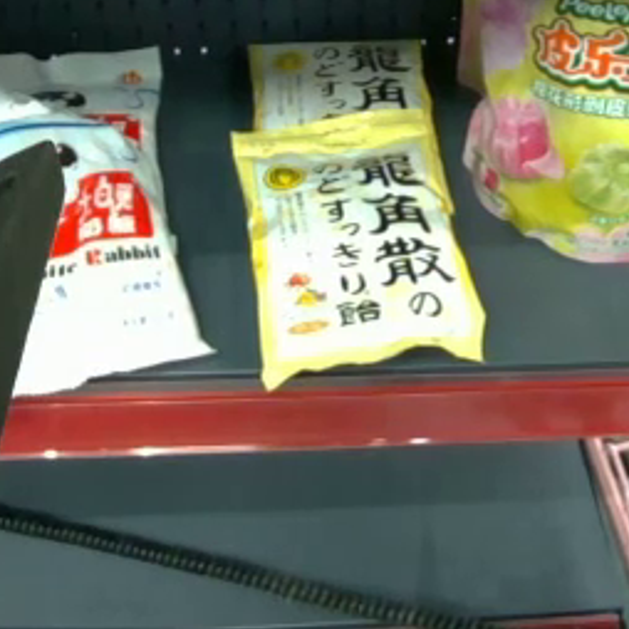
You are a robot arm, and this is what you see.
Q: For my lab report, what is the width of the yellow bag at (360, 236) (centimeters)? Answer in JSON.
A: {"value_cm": 11.3}
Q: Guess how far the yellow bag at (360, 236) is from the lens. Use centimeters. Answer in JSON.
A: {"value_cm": 46.7}
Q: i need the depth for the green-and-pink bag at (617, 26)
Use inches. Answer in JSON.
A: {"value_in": 16.0}
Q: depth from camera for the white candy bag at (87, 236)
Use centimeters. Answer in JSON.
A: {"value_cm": 43.2}
